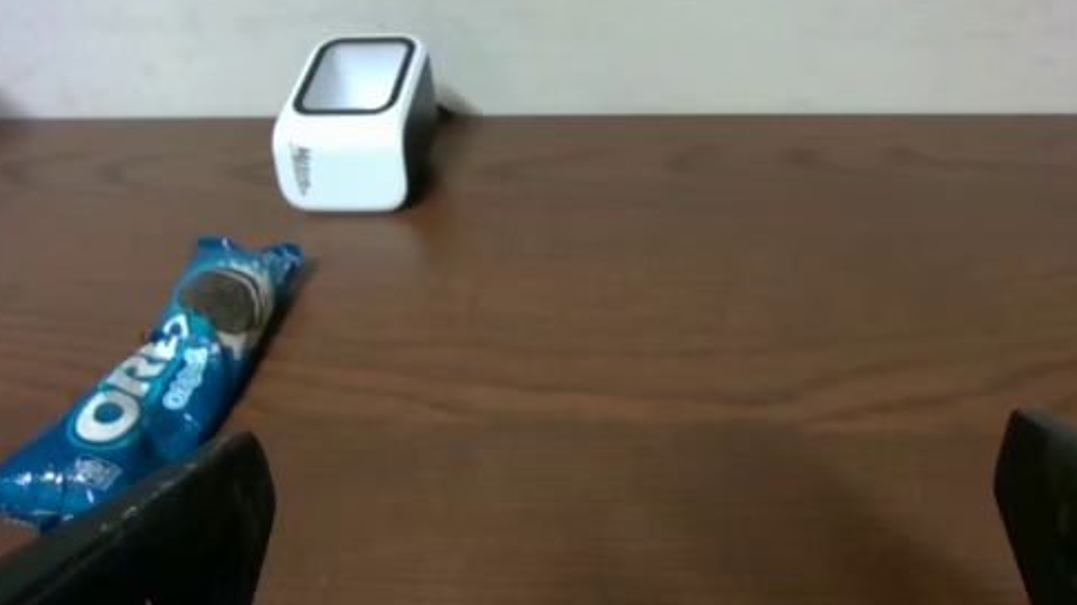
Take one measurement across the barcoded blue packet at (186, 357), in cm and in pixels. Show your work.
Real size ~ 17.4 cm
Opposite edges: (31, 524), (290, 246)
Apparent size = sqrt((290 - 31)**2 + (524 - 246)**2) = 380 px
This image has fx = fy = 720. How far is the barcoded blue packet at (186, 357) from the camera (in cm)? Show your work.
Depth = focal length * real size / apparent size = 720 * 17.4 / 380 = 33.0 cm
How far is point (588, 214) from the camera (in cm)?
47.2
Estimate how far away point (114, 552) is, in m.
0.066
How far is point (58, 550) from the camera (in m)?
0.064
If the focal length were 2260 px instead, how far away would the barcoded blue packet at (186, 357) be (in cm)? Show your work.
Depth = focal length * real size / apparent size = 2260 * 17.4 / 380 = 103.5 cm
